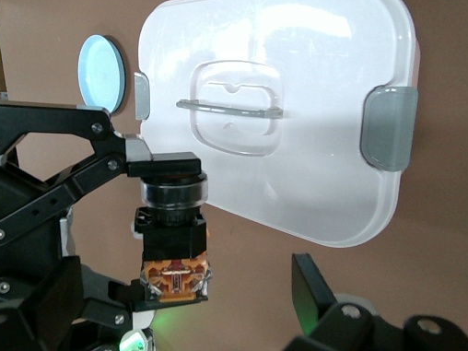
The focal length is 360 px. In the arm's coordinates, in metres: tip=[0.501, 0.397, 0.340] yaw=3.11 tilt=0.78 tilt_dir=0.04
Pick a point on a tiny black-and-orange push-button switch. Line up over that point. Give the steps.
Tiny black-and-orange push-button switch: pixel (174, 233)
Going straight down, the gripper lands at: (351, 175)
Gap right in the image ≈ -0.019 m
Gap up in the image ≈ 0.004 m
Image right, in the arm's axes = (cos(yaw), sin(yaw)) = (cos(3.11), sin(3.11)) = (-1.000, 0.032)
Image up, in the arm's axes = (-sin(yaw), cos(yaw)) = (-0.032, -1.000)
Move = gap right · image right + gap up · image up = -0.019 · (-1.000, 0.032) + 0.004 · (-0.032, -1.000) = (0.019, -0.005) m
Target = tip + move = (0.501, 0.397) + (0.019, -0.005) = (0.520, 0.392) m
Distance to move = √(0.019² + (-0.005)²) = 0.01965 m
Lined up to begin with (within 0.02 m)? 0.01965 < 0.02, so yes
